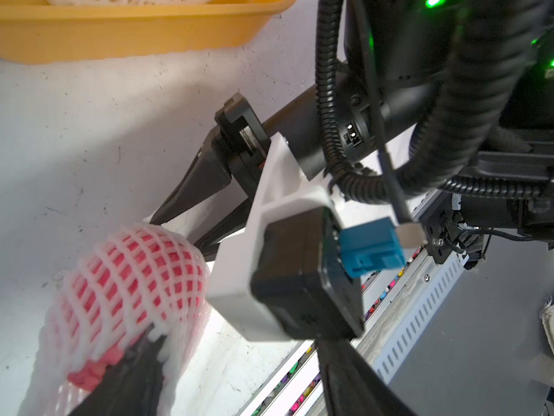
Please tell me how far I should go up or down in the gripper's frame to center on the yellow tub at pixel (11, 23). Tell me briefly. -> You'd move 10.7 centimeters up.
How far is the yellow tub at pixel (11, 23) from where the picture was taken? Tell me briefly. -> It's 11.2 centimeters away.
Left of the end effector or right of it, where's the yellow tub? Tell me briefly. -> Left, as far as I can tell.
